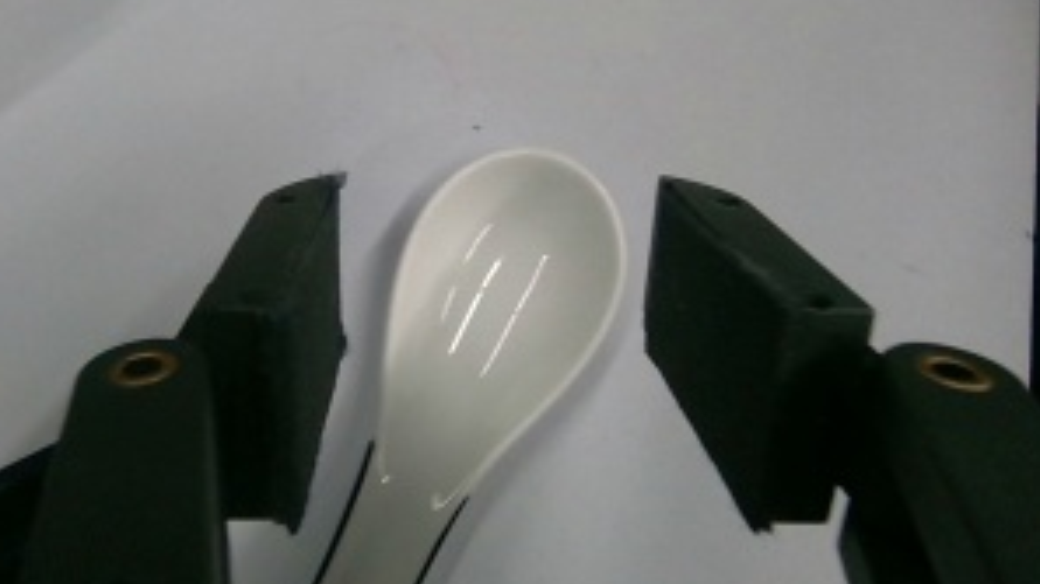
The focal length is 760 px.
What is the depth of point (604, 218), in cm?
17.5
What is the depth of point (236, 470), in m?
0.07
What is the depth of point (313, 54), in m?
0.19
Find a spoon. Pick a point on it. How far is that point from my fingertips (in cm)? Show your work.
Where the fingertips would meet: at (495, 240), depth ≈ 11.4 cm
Spoon: at (509, 274), depth ≈ 16.5 cm
Ahead = object depth − fingertip depth = 16.5 − 11.4 = 5.1 cm
Right of the fingertips ≈ 0.7 cm
Down from the fingertips ≈ 1.1 cm
Distance = √(ahead² + right² + down²) = √(5.1² + 0.7² + 1.1²) = 5.3 cm
